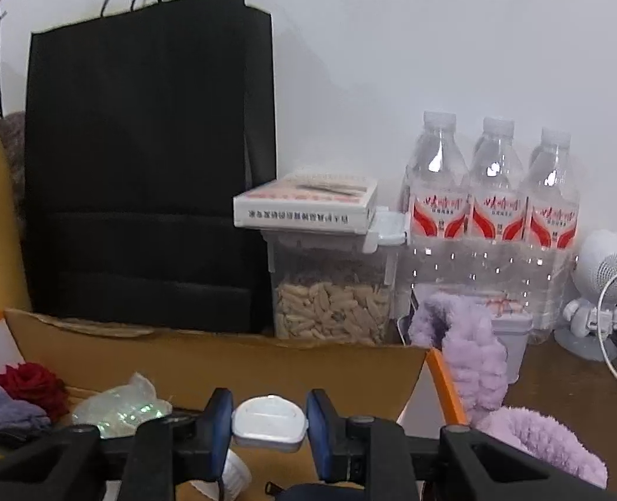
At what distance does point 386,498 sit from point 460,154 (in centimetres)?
40.1

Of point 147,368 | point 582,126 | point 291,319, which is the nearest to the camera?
point 147,368

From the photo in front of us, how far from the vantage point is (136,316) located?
39.9cm

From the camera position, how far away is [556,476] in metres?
0.062

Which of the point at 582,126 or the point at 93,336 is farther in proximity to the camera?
the point at 582,126

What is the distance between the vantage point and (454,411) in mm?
194

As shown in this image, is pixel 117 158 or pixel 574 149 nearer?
pixel 117 158

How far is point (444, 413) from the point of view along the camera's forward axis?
0.204 metres

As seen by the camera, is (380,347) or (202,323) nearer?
(380,347)

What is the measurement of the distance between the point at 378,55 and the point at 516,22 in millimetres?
160

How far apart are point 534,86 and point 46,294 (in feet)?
1.880

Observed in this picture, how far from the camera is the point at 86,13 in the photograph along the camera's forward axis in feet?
1.434

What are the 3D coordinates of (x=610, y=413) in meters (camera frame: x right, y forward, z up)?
(0.269, 0.296, -0.131)

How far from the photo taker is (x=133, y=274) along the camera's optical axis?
0.393m

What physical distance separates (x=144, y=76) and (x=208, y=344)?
244 mm

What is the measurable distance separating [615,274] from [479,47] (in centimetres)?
26.6

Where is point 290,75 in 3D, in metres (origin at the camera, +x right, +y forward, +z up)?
(-0.016, 0.435, 0.185)

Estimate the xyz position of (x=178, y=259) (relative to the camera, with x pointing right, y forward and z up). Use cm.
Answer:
(-11.6, 38.0, -0.7)

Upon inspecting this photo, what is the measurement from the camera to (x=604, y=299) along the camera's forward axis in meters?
0.381

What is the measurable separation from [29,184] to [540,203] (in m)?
0.520

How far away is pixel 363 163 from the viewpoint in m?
0.451

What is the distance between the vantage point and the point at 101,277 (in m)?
0.399

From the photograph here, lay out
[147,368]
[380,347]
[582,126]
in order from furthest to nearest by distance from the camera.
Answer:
[582,126] > [147,368] > [380,347]
